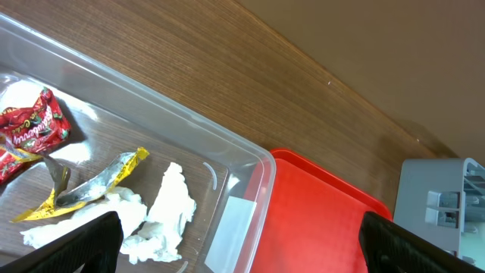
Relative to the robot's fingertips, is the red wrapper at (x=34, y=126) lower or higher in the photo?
The red wrapper at (x=34, y=126) is higher in the photo.
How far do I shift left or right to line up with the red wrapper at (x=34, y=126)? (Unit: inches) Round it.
From here, 8 inches to the left.
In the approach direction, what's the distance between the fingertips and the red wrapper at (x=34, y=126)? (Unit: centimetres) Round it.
Roughly 14 centimetres ahead of the tips.
